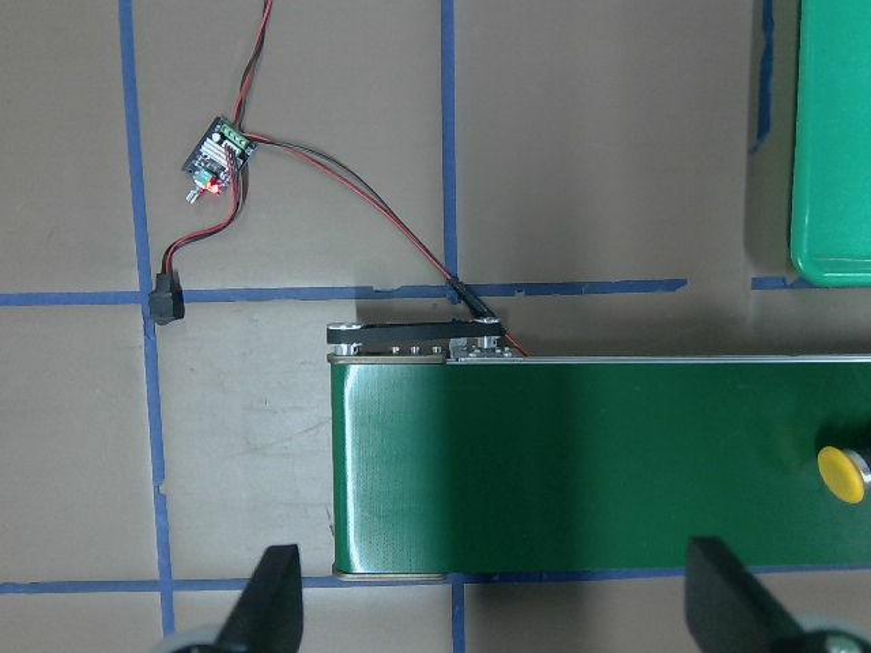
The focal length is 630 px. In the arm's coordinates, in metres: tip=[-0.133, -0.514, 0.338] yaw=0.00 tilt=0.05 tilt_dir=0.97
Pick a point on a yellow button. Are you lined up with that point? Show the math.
Yellow button: at (839, 470)
Spot straight below the gripper: (449, 384)
Gap right in the image ≈ 0.260 m
Gap up in the image ≈ -0.062 m
Image right, in the arm's axes = (cos(yaw), sin(yaw)) = (cos(0.00), sin(0.00)) = (1.000, 0.000)
Image up, in the arm's axes = (-sin(yaw), cos(yaw)) = (0.000, 1.000)
Move = gap right × image right + gap up × image up = 0.260 × (1.000, 0.000) + (-0.062) × (0.000, 1.000) = (0.260, -0.062) m
Goal = tip + move = (-0.133, -0.514) + (0.260, -0.062) = (0.127, -0.576) m
Length of the move = √(0.260² + (-0.062)²) = 0.267 m
Lined up (within 0.02 m)? 0.267 ≥ 0.02, so no
